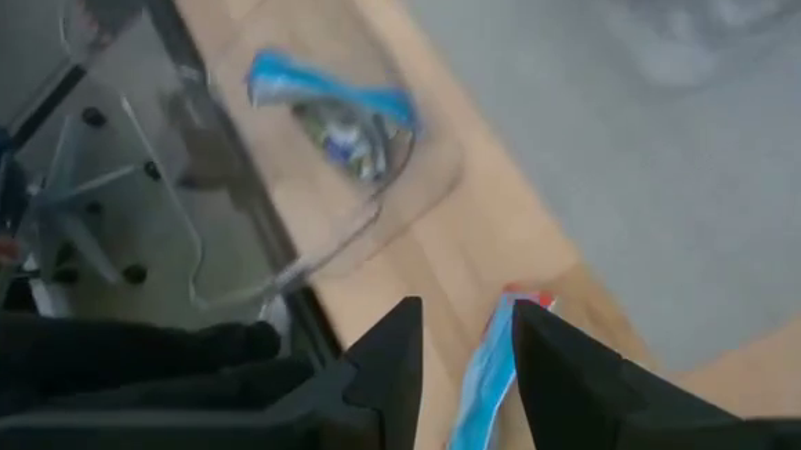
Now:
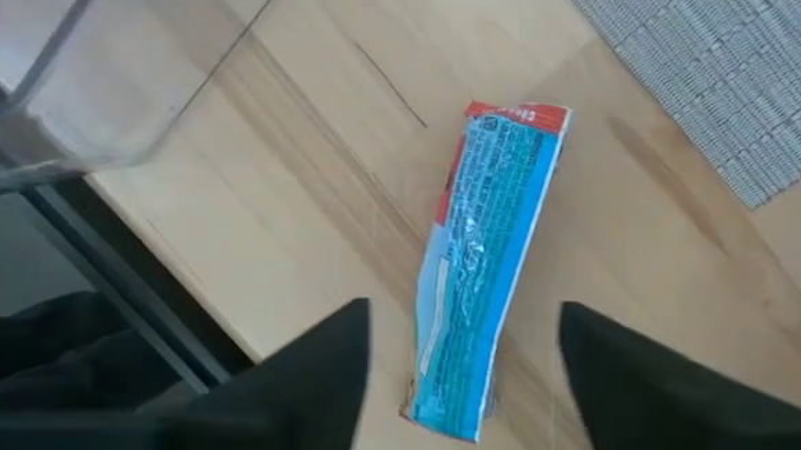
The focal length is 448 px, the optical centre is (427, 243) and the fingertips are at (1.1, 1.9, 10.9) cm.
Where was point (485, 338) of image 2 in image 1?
[490, 409]
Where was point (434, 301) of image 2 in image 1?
[469, 390]
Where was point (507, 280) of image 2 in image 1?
[506, 378]
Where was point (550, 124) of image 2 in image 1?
[545, 301]
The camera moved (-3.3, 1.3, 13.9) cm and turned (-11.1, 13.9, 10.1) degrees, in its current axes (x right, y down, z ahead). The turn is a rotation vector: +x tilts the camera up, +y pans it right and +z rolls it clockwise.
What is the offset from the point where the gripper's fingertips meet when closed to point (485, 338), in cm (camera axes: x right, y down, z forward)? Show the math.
Match in image 1: (490, 409)
Lens distortion: small
Without the rotation = (490, 409) rotated by (11.1, -13.9, -10.1) degrees = (400, 311)
Shift in x = 400 − 485 = -85 px
Pixels from centre = 400 − 427 = -27 px
Depth = (focal length × move right − pixels from centre × move ahead) / shift = (448 × (-3.3) − (-27) × 13.9) / (-85) = (-1478.4 − (-375.3)) / (-85) = -1103.1 / (-85) = 13.0 cm
Right of the camera = (x − centre x) × depth / focal length = (485 − 427) × 13.0 / 448 = 1.7 cm
Down from the camera = (y − centre y) × depth / focal length = (338 − 243) × 13.0 / 448 = 2.8 cm
From the fingertips = (right, down, depth) − fingertips = (1.7, 2.8, 13.0) − (1.1, 1.9, 10.9) = (0.6, 0.9, 2.1) cm
Would closing now pinch that exact spot? no
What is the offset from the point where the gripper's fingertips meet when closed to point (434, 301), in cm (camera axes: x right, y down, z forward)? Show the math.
Match in image 1: (469, 390)
Lens distortion: small
Without the rotation = (469, 390) rotated by (11.1, -13.9, -10.1) degrees = (377, 299)
Shift in x = 377 − 434 = -57 px
Pixels from centre = 377 − 427 = -50 px
Depth = (focal length × move right − pixels from centre × move ahead) / shift = (448 × (-3.3) − (-50) × 13.9) / (-57) = (-1478.4 − (-695)) / (-57) = -783.4 / (-57) = 13.7 cm
Right of the camera = (x − centre x) × depth / focal length = (434 − 427) × 13.7 / 448 = 0.2 cm
Down from the camera = (y − centre y) × depth / focal length = (301 − 243) × 13.7 / 448 = 1.8 cm
From the fingertips = (right, down, depth) − fingertips = (0.2, 1.8, 13.7) − (1.1, 1.9, 10.9) = (-0.9, -0.1, 2.8) cm
Would closing now pinch that exact spot? no
